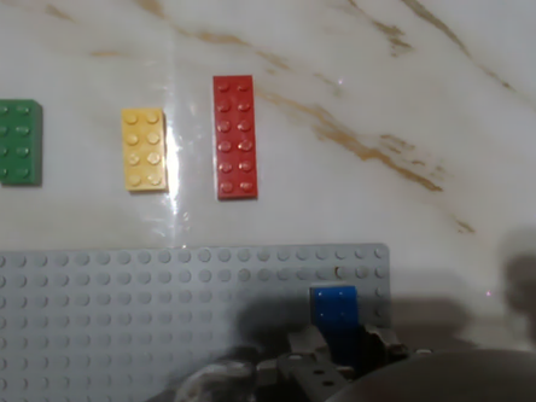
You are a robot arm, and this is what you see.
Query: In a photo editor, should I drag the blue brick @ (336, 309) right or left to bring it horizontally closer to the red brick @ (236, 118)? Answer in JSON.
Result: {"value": "left"}
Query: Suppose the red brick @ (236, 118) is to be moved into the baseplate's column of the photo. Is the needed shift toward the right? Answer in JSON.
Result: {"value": "no"}
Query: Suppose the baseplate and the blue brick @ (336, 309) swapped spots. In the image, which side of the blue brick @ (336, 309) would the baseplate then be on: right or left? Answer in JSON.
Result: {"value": "right"}
